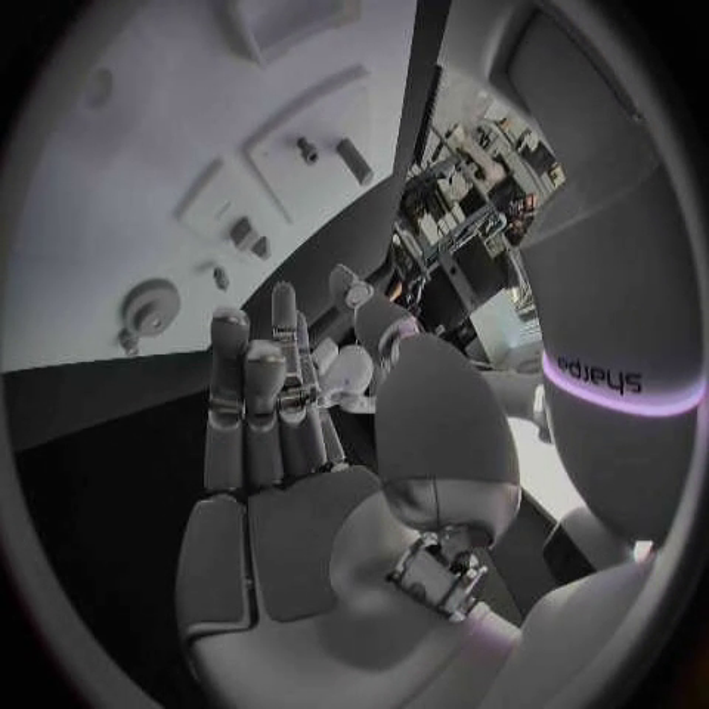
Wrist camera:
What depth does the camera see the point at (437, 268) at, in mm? 1135
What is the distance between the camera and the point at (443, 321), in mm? 1179
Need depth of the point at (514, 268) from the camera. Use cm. 260.5
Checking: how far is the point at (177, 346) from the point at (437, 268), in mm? 1286
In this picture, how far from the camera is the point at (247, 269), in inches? 8.8
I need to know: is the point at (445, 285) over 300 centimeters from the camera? no
